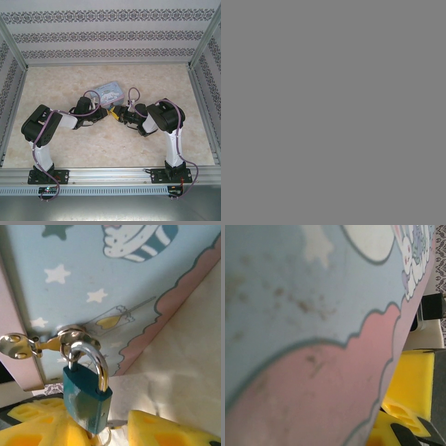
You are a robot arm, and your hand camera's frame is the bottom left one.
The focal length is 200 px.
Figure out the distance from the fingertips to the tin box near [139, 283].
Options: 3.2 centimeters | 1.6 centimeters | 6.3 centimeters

6.3 centimeters

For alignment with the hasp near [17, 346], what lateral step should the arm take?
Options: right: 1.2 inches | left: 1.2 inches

left: 1.2 inches

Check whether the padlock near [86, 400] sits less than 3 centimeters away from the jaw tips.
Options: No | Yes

Yes

